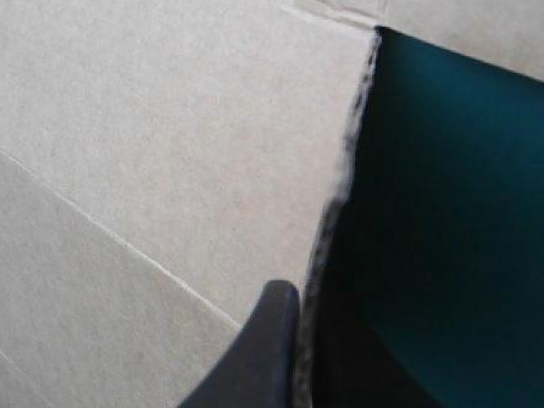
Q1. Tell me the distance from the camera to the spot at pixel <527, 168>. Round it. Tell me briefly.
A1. Approximately 0.12 metres.

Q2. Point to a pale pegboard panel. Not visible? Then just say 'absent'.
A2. absent

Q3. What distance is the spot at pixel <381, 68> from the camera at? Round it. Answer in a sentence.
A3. I'd say 0.14 metres.

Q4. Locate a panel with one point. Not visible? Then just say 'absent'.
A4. <150, 145>

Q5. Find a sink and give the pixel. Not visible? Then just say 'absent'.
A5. absent

